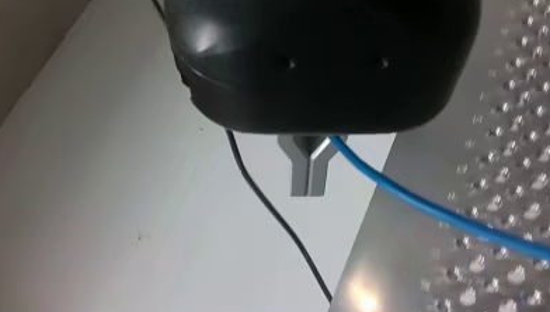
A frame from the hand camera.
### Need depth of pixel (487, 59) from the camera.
31.2 centimeters

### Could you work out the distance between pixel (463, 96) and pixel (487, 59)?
3.5 centimeters

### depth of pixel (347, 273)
27.0 centimeters

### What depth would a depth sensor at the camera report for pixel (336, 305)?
26.2 centimeters

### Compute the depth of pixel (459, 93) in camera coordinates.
30.7 centimeters

